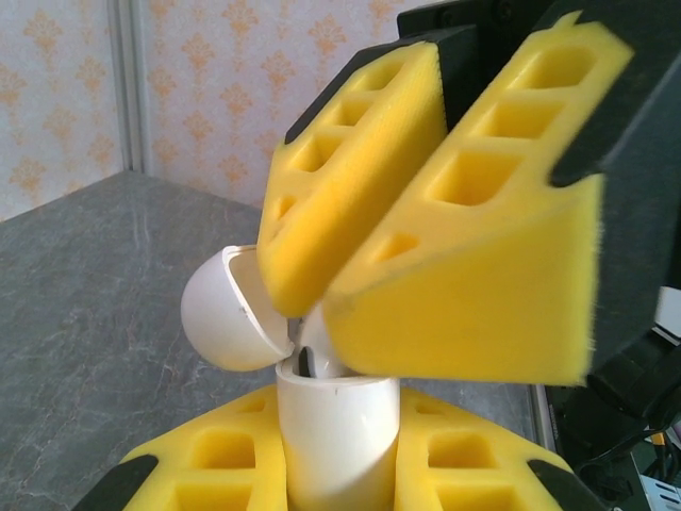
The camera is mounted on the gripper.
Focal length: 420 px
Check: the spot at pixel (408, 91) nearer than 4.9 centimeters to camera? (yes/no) no
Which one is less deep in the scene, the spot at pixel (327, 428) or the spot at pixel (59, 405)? the spot at pixel (327, 428)
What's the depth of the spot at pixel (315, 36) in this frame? 61.8 centimeters
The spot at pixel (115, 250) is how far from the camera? 55.1 centimeters
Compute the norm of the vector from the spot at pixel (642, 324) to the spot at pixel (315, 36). 64.9 centimeters
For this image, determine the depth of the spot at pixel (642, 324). 6.9 centimeters
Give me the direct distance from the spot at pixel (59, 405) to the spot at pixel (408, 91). 40.2 centimeters
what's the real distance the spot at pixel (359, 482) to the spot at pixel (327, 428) 1.0 centimeters
